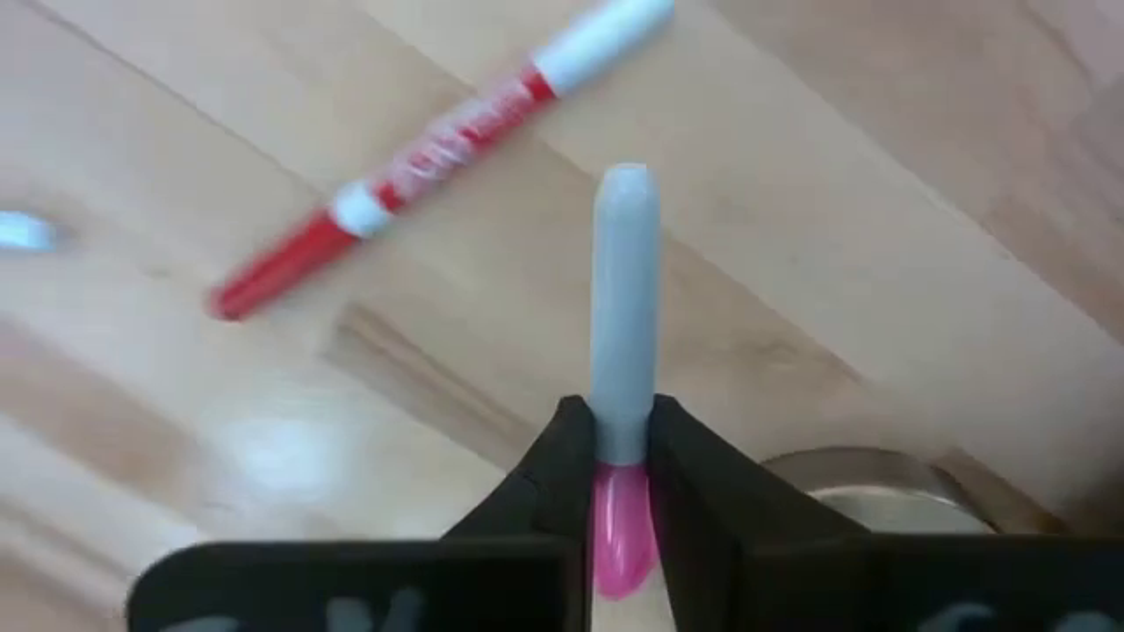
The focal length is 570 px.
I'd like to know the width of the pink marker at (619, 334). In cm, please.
approximately 1.1 centimeters
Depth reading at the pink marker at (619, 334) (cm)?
approximately 9.5 centimeters
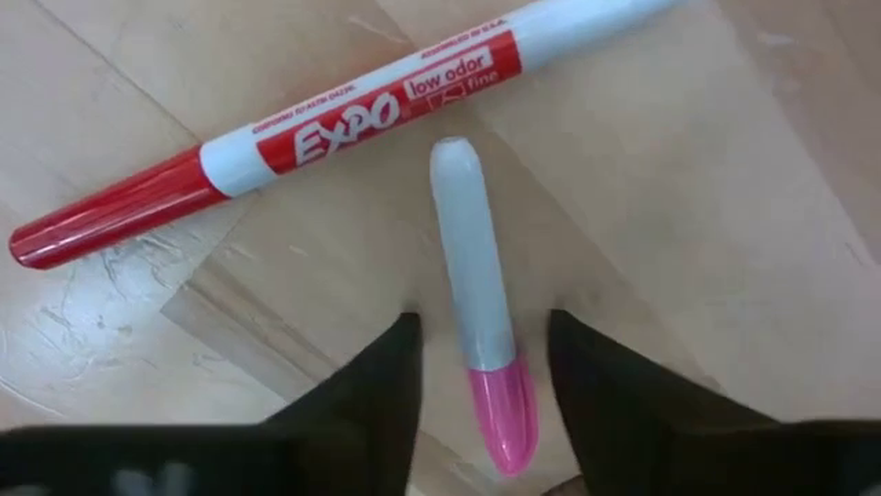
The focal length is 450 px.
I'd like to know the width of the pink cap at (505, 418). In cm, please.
approximately 1.5 centimeters
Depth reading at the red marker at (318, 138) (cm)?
approximately 7.8 centimeters
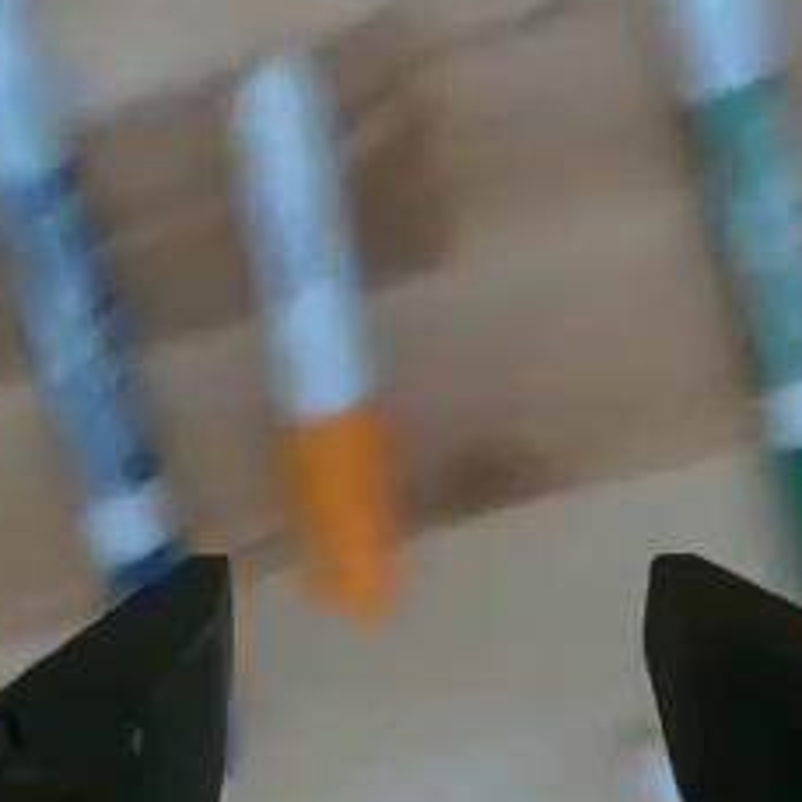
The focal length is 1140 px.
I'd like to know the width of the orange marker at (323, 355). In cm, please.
approximately 1.5 centimeters
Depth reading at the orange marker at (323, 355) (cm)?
approximately 16.9 centimeters
